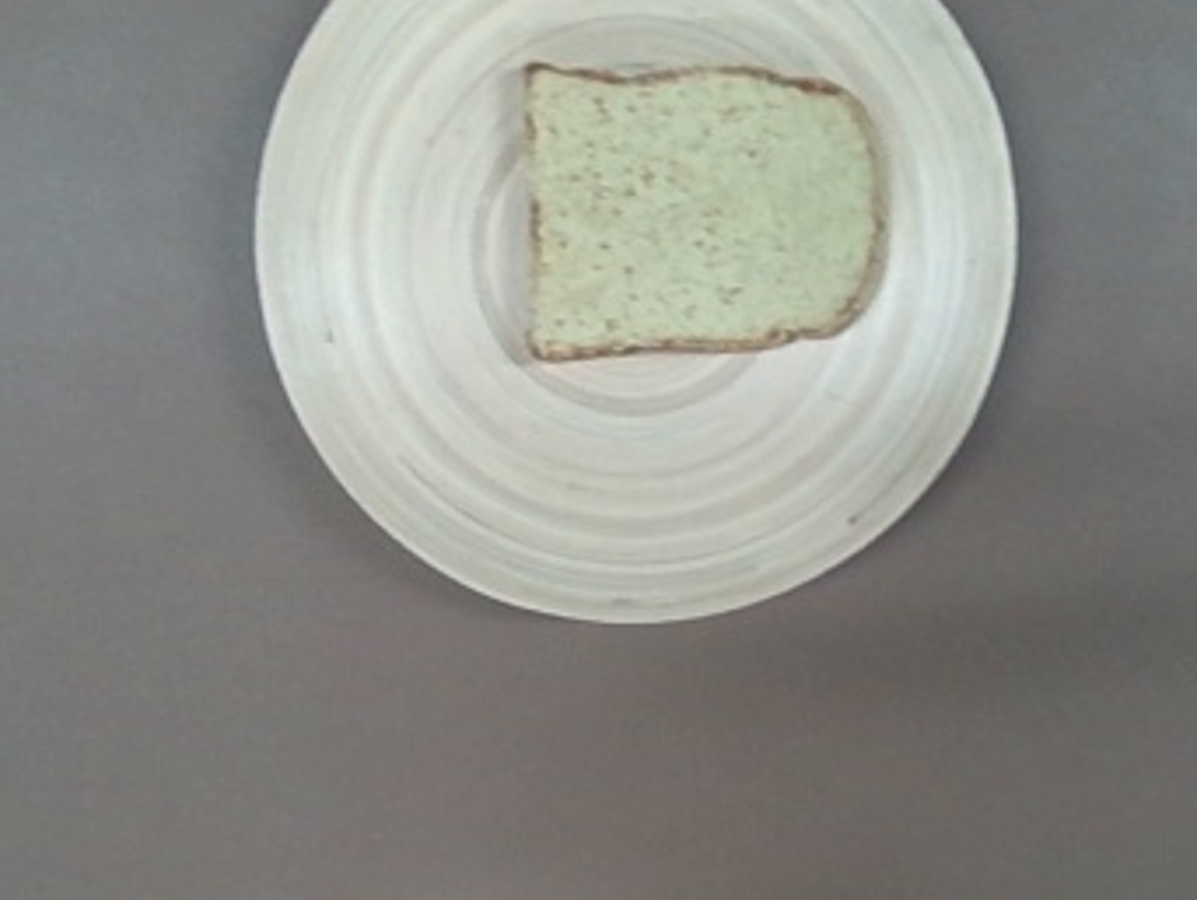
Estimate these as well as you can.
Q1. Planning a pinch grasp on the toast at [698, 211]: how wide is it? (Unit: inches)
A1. 5.5 in

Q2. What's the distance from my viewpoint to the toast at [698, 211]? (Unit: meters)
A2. 0.547 m

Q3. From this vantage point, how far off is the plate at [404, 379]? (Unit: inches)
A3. 22.3 in

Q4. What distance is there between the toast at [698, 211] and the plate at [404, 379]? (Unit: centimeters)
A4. 13.9 cm

